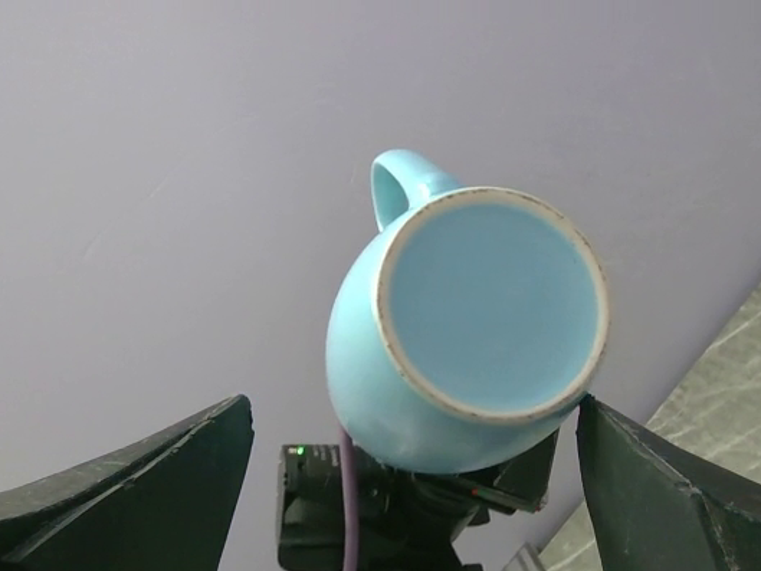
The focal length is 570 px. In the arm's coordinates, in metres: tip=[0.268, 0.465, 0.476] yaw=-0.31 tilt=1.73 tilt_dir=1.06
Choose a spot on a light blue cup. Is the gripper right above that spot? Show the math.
Light blue cup: at (469, 324)
Spot straight below the gripper: (411, 412)
Gap right in the image ≈ 0.033 m
Gap up in the image ≈ -0.003 m
Image right, in the arm's axes = (cos(yaw), sin(yaw)) = (cos(-0.31), sin(-0.31)) = (0.952, -0.305)
Image up, in the arm's axes = (-sin(yaw), cos(yaw)) = (0.305, 0.952)
Move = gap right * image right + gap up * image up = 0.033 * (0.952, -0.305) + (-0.003) * (0.305, 0.952) = (0.031, -0.013) m
New position = tip + move = (0.268, 0.465) + (0.031, -0.013) = (0.299, 0.452) m
Length of the move = sqrt(0.031^2 + (-0.013)^2) = 0.034 m
Lined up (within 0.02 m)? 0.034 >= 0.02, so no
